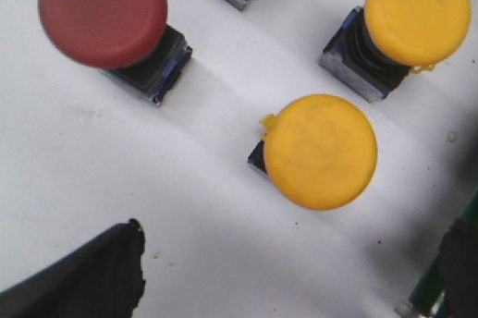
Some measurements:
**Question:** Which appears later when sweeping across the photo from left to right, the red button at [103, 6] or the yellow button at [321, 151]?
**Answer:** The yellow button

**Question:** Suppose the red button at [103, 6] is pushed on its left side, camera view. Does it slide toward the yellow button at [321, 151]?
**Answer:** Yes

